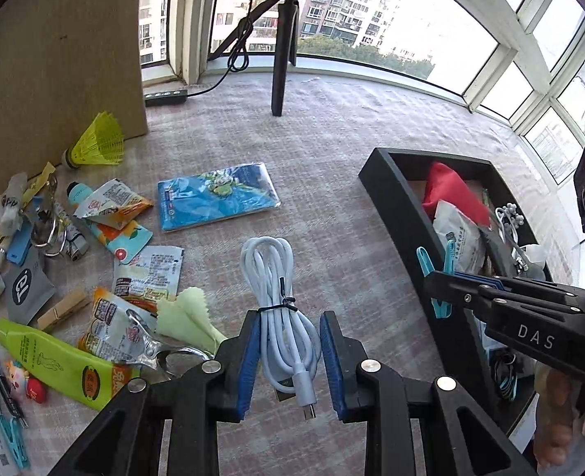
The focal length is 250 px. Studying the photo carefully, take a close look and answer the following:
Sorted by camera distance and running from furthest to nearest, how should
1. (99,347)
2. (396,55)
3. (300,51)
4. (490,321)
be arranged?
1. (396,55)
2. (300,51)
3. (99,347)
4. (490,321)

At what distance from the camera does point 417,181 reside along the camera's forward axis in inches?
12.20

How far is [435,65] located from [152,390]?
2.704ft

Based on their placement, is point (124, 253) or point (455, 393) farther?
point (124, 253)

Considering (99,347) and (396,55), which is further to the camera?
(396,55)

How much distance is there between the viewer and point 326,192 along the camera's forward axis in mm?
259

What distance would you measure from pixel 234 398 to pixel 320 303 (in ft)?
0.464

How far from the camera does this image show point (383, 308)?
210 mm

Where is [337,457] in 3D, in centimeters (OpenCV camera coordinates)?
(3.6, 16.8, 13.8)

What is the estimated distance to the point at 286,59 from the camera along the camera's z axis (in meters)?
0.258

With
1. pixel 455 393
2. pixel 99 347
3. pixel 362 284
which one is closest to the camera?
pixel 455 393

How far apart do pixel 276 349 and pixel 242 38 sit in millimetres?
325

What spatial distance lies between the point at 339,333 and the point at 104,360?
0.164 meters

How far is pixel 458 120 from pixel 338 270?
0.638 m

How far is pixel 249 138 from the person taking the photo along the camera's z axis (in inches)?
10.70

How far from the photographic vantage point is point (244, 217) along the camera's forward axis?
221mm

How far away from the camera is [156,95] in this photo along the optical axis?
26.6 cm

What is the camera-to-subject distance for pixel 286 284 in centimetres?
11.9

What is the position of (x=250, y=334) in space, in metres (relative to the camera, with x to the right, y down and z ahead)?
(-0.017, 0.039, 0.096)

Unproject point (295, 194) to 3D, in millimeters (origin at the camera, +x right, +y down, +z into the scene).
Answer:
(3, -42, 247)

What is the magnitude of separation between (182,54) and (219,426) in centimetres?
43.5

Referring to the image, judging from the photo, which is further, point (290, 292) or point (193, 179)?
point (193, 179)

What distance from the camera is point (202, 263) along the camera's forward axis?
0.629ft
